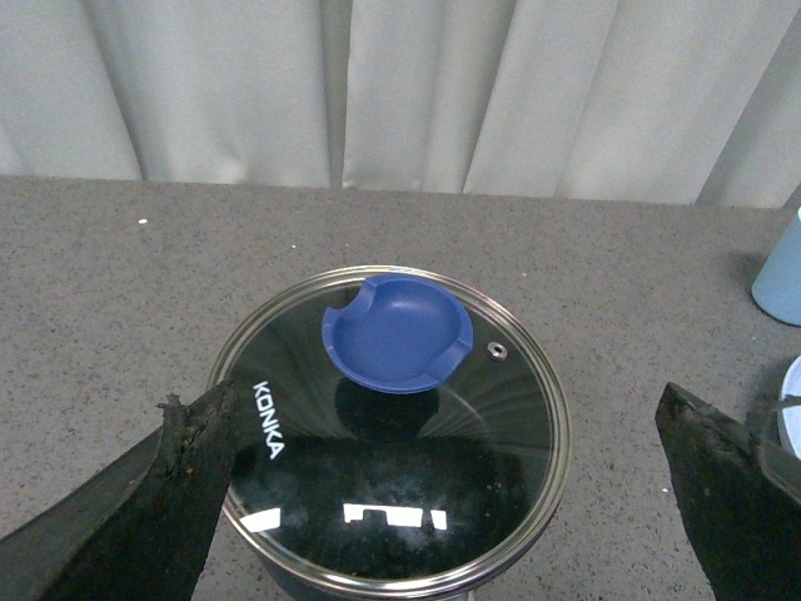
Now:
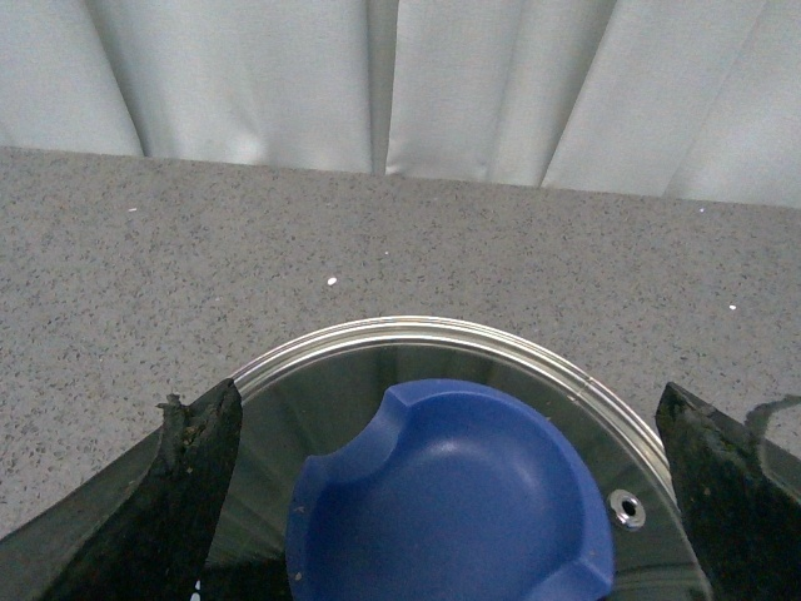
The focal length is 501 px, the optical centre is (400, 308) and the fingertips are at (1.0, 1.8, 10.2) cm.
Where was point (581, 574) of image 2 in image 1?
[458, 344]
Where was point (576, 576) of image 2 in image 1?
[456, 346]
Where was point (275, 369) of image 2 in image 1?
[282, 304]
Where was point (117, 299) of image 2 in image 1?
[143, 286]
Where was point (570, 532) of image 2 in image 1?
[454, 332]
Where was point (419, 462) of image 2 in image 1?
[383, 311]
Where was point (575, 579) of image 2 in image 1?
[455, 347]
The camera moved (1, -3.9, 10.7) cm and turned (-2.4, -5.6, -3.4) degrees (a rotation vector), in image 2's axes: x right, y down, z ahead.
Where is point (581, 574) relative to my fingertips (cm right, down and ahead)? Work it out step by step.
In image 1: (458, 344)
Lens distortion: small
Corrected for the turn = (458, 344) rotated by (2.4, 5.6, 3.4) degrees = (506, 328)
Disparity in y = 328 - 574 = -246 px
Pixels from centre = 328 - 308 = 20 px
Depth = (focal length * move down - pixels from centre * move ahead) / disparity = (501 * (-3.9) - 20 * 10.7) / (-246) = (-1953.9 - 214) / (-246) = -2167.9 / (-246) = 8.8 cm
Right of the camera = (x - centre x) * depth / focal length = (581 - 400) * 8.8 / 501 = 3.2 cm
Down from the camera = (y - centre y) * depth / focal length = (574 - 308) * 8.8 / 501 = 4.7 cm
From the fingertips = (right, down, depth) - fingertips = (3.2, 4.7, 8.8) - (1.0, 1.8, 10.2) = (2.2, 2.9, -1.4) cm
Between the fingers? maybe
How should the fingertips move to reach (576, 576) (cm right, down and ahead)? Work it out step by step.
In image 1: (456, 346)
Lens distortion: small
Corrected for the turn = (456, 346) rotated by (2.4, 5.6, 3.4) degrees = (504, 330)
Disparity in y = 330 - 576 = -246 px
Pixels from centre = 330 - 308 = 22 px
Depth = (focal length * move down - pixels from centre * move ahead) / disparity = (501 * (-3.9) - 22 * 10.7) / (-246) = (-1953.9 - 235.4) / (-246) = -2189.3 / (-246) = 8.9 cm
Right of the camera = (x - centre x) * depth / focal length = (576 - 400) * 8.9 / 501 = 3.1 cm
Down from the camera = (y - centre y) * depth / focal length = (576 - 308) * 8.9 / 501 = 4.8 cm
From the fingertips = (right, down, depth) - fingertips = (3.1, 4.8, 8.9) - (1.0, 1.8, 10.2) = (2.1, 3.0, -1.3) cm
Between the fingers? no
